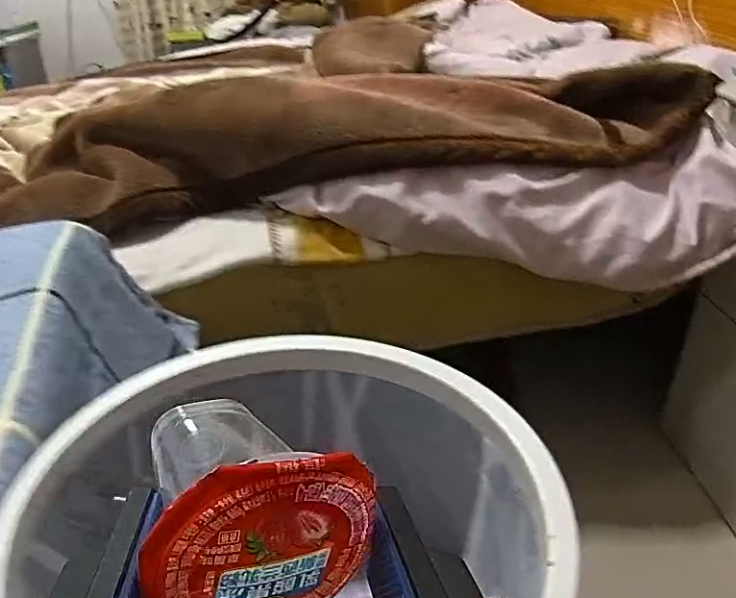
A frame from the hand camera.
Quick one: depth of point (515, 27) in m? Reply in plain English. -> Estimated at 1.422 m.
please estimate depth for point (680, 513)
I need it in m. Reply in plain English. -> Its depth is about 0.769 m.
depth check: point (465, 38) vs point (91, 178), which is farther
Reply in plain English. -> Point (465, 38) sits farther back.
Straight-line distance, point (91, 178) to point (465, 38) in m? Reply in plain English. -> Somewhere around 0.999 m.
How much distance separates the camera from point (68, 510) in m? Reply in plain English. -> I'd say 0.241 m.
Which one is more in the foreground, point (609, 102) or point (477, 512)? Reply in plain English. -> Point (477, 512), it seems.
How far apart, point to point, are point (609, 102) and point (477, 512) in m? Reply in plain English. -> About 0.681 m, straight-line.
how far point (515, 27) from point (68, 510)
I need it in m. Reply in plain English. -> approx 1.536 m
